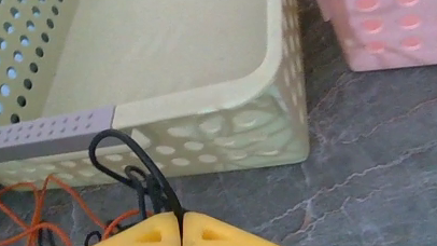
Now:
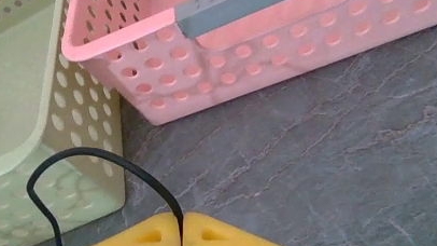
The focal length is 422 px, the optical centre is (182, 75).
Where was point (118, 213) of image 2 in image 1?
[297, 166]
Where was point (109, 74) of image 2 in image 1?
[338, 1]
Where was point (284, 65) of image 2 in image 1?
out of view
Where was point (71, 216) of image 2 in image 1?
[243, 158]
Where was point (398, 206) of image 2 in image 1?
out of view
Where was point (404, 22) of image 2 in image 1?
out of view
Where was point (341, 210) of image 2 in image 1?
out of view
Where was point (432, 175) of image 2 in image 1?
out of view
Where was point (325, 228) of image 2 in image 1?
out of view
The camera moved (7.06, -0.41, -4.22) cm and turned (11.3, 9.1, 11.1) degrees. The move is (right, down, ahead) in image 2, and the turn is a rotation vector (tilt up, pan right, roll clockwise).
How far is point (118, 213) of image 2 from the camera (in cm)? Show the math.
Same point in image 1: (297, 166)
Lens distortion: small
With the camera's turn undone = (297, 166) rotated by (-11.3, -9.1, -11.1) degrees = (256, 234)
Shift in x = 256 - 118 = 138 px
Pixels from centre = 256 - 182 = 74 px
Depth = (focal length * move right - pixels from centre * move ahead) / shift = (422 * 7.06 - 74 * (-4.22)) / 138 = (2979.32 - (-312.28)) / 138 = 3291.6 / 138 = 23.9 cm
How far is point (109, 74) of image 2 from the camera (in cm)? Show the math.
Same point in image 1: (338, 1)
Lens distortion: small
With the camera's turn undone = (338, 1) rotated by (-11.3, -9.1, -11.1) degrees = (255, 65)
Shift in x = 255 - 109 = 146 px
Pixels from centre = 255 - 182 = 73 px
Depth = (focal length * move right - pixels from centre * move ahead) / shift = (422 * 7.06 - 73 * (-4.22)) / 146 = (2979.32 - (-308.06)) / 146 = 3287.38 / 146 = 22.5 cm
